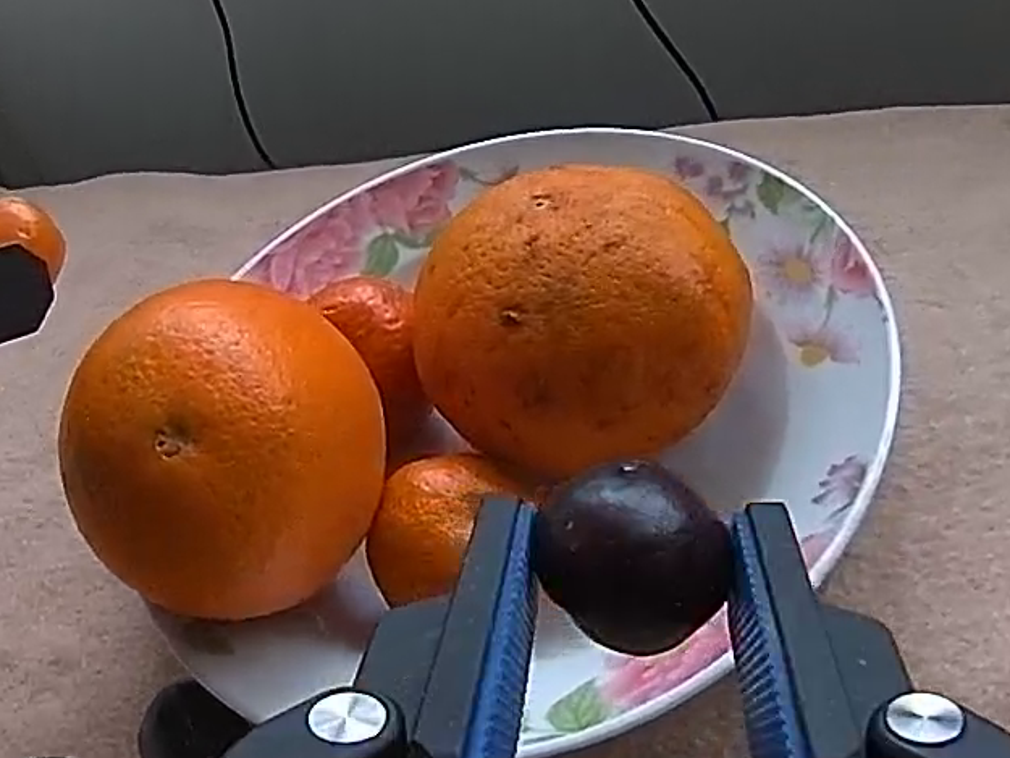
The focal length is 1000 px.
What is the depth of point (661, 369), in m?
0.19
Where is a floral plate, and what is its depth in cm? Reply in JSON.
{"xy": [797, 433], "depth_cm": 20.1}
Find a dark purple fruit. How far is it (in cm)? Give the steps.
Location: (627, 543)
Edges: (565, 481), (699, 626)
Size in pixels = sqrt((699 - 565)^2 + (626 - 481)^2) = 197 px
True size: about 2.4 cm
Distance from the camera = focal length * true size / size in pixels = 1000 * 2.4 / 197 = 12.2 cm
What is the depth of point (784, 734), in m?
0.08
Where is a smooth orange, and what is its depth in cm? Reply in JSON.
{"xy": [223, 419], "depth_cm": 15.1}
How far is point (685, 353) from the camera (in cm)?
19.0
